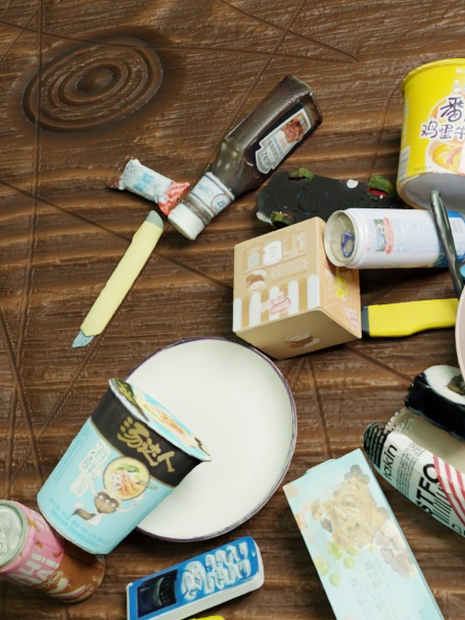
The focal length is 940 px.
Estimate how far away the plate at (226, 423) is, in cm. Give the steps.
Edges: (207, 338), (207, 539)
Physical span parallel to the image plane: about 18.5 cm
Span in the image = 539 - 338 = 201 px
Depth = focal length * physical span / span in the image = 940 * 18.5 / 201 = 86.5 cm
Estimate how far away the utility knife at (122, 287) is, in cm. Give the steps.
Edges: (160, 215), (81, 346)
Physical span parallel to the image plane: about 16.0 cm
Span in the image = sqrt((160 - 81)^2 + (346 - 215)^2) = 153 px
Depth = focal length * physical span / span in the image = 940 * 16.0 / 153 = 98.3 cm
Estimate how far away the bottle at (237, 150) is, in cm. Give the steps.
Edges: (312, 89), (176, 228)
Physical span parallel to the image plane: about 20.0 cm
Span in the image = sqrt((312 - 176)^2 + (228 - 89)^2) = 194 px
Depth = focal length * physical span / span in the image = 940 * 20.0 / 194 = 96.9 cm
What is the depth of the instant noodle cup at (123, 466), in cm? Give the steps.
Edges: (167, 412), (58, 533)
Physical span parallel to the image plane: about 13.8 cm
Span in the image = sqrt((167 - 58)^2 + (533 - 412)^2) = 163 px
Depth = focal length * physical span / span in the image = 940 * 13.8 / 163 = 79.6 cm
